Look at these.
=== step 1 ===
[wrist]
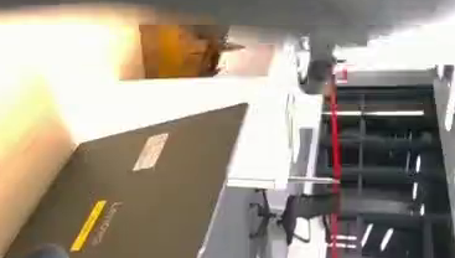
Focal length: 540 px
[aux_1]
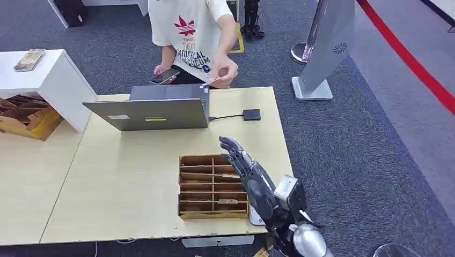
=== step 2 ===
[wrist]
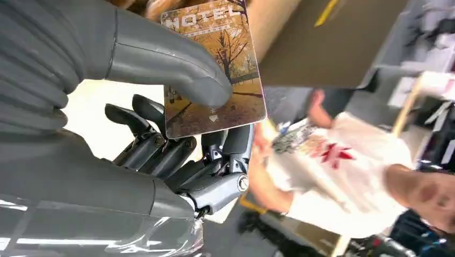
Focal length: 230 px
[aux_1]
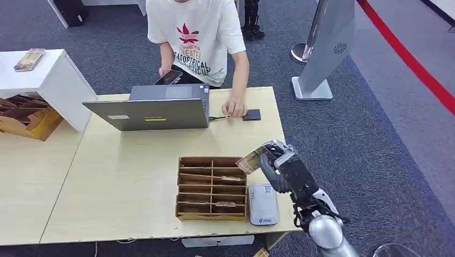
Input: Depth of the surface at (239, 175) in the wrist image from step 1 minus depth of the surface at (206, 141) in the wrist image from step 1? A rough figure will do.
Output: Something like 29 cm.
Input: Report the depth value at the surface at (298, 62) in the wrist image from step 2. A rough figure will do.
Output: It's 41 cm away.
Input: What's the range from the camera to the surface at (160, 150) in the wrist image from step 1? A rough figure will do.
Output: That's 61 cm.
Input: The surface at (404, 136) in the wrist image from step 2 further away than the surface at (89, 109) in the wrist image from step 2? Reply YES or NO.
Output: YES
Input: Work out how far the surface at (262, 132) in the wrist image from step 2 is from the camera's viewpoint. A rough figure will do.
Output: 63 cm or so.
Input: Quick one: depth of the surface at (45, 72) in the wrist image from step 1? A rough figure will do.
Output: That's 63 cm.
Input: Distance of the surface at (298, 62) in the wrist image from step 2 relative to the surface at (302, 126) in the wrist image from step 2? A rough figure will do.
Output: About 63 cm apart.
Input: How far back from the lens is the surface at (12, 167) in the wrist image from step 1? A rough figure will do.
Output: I'd say 57 cm.
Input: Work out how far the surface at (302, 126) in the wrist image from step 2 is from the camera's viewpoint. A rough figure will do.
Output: The surface at (302, 126) in the wrist image from step 2 sits about 100 cm away.
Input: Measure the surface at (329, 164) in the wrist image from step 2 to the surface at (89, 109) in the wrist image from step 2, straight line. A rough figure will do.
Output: Just about 84 cm.
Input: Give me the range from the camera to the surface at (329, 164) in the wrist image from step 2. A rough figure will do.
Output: The camera is 89 cm from the surface at (329, 164) in the wrist image from step 2.
